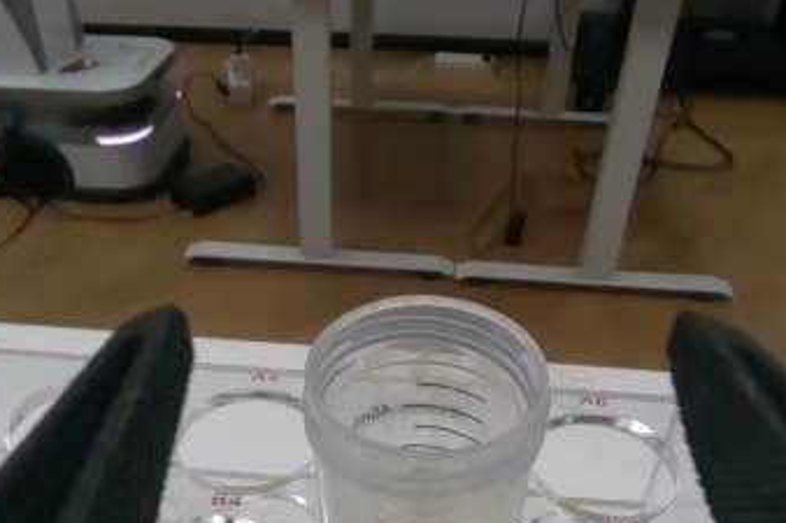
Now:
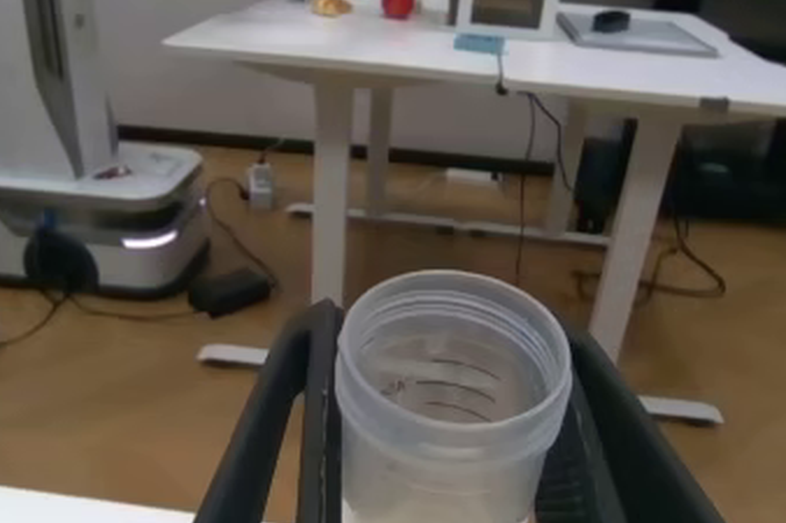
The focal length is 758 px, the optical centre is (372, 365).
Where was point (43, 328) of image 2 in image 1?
[20, 236]
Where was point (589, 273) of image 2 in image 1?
[589, 152]
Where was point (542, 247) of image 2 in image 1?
[540, 128]
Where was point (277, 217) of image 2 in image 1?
[259, 112]
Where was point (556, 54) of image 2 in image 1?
out of view
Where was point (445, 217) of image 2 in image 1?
[436, 102]
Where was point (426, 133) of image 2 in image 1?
[412, 16]
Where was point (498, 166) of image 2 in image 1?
[490, 47]
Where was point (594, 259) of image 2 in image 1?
[594, 139]
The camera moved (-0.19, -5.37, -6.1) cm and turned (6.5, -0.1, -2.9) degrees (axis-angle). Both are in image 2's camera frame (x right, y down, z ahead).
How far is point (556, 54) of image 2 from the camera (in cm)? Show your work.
In image 1: out of view, so can't triangulate
Depth ~ 144.3 cm
